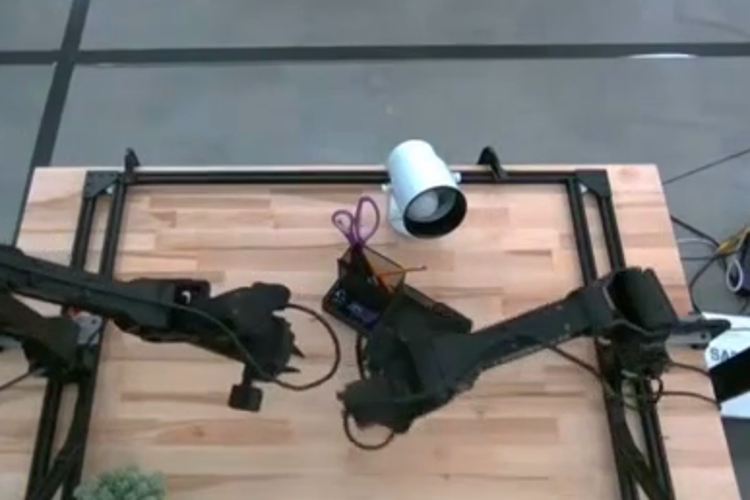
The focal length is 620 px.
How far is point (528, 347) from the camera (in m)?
0.654
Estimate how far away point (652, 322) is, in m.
0.666
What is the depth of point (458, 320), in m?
0.843
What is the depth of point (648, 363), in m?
0.883
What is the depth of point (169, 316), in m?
0.765
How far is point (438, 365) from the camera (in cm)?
67.2
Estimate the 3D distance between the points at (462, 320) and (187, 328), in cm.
36.6
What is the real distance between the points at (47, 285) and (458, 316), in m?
0.518
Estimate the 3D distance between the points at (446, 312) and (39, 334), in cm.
57.1
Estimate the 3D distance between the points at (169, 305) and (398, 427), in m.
0.350
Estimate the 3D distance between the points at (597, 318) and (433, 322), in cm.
24.9
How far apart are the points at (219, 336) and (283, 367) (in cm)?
15.4
